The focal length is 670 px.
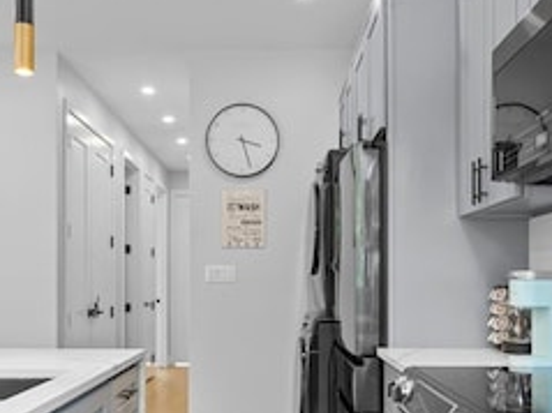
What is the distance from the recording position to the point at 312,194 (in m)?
4.29

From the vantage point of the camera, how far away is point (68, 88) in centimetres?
489

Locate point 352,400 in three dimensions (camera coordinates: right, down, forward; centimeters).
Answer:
(33, 86, 289)

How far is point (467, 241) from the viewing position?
2.63 meters

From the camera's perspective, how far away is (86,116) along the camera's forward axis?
5343mm

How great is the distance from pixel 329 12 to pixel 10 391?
2.84 m

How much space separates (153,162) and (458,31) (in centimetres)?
599

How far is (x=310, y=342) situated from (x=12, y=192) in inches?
91.7

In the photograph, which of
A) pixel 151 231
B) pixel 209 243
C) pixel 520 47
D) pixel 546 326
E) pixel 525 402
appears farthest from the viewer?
pixel 151 231

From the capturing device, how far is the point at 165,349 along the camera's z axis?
8.37 metres

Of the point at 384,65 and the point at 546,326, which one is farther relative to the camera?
the point at 384,65

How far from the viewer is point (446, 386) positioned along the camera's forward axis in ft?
5.54

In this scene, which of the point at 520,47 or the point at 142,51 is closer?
the point at 520,47

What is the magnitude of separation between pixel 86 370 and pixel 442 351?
1.27m

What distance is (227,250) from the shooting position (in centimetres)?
450

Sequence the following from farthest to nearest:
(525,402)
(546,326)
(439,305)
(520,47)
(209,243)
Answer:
(209,243) → (439,305) → (546,326) → (520,47) → (525,402)

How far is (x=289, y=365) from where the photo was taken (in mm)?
4422

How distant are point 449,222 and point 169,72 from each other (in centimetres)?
309

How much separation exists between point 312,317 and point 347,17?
181cm

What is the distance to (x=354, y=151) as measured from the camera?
2.89 meters

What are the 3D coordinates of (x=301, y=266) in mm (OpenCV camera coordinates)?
(165, 417, 4495)

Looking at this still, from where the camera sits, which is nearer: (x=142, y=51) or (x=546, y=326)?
(x=546, y=326)

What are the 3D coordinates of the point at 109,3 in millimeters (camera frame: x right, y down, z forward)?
(-943, -1132, 3822)
